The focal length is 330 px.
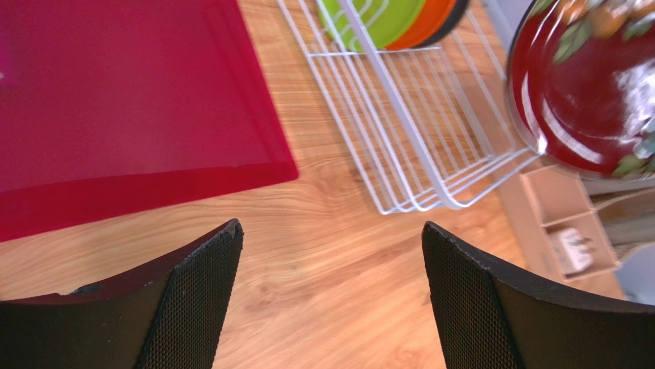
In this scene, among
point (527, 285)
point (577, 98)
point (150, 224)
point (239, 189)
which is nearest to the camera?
point (527, 285)

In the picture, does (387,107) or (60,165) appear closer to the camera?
(60,165)

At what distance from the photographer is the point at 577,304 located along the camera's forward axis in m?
0.062

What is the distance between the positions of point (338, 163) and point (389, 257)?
11.7 centimetres

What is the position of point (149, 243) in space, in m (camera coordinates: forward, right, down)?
(0.247, -0.137, 0.042)

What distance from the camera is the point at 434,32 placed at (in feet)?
1.349

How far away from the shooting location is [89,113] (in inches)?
9.88

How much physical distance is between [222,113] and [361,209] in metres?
0.174

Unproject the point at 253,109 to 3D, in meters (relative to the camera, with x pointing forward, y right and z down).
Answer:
(0.332, -0.079, -0.078)

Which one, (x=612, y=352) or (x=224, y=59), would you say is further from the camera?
(x=224, y=59)

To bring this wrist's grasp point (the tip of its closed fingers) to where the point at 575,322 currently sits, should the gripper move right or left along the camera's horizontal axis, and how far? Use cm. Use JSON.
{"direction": "right", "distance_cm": 4.2}

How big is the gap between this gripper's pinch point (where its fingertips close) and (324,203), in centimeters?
19.4

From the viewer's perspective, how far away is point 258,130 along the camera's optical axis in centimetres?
32.8

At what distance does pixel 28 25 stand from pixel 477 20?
2.447 ft

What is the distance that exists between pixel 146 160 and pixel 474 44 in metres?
0.642

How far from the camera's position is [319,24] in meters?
0.430

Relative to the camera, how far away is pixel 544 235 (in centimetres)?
47.9

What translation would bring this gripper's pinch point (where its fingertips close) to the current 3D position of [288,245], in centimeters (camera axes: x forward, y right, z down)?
(15.7, -3.9, 3.4)

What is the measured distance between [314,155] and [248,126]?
0.245 ft

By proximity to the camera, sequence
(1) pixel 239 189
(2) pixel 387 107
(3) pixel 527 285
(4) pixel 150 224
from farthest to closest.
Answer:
(2) pixel 387 107
(1) pixel 239 189
(4) pixel 150 224
(3) pixel 527 285

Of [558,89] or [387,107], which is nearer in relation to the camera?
[558,89]

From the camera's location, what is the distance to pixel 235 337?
0.257 meters

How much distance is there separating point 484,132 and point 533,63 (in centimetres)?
34.0

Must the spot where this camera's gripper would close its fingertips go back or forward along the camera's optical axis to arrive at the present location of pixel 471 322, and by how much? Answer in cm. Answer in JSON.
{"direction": "back", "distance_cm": 5.4}

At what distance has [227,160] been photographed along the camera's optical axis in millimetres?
300

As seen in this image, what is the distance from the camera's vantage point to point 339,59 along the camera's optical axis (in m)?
0.429

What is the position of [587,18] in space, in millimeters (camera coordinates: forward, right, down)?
(208, 162, -107)
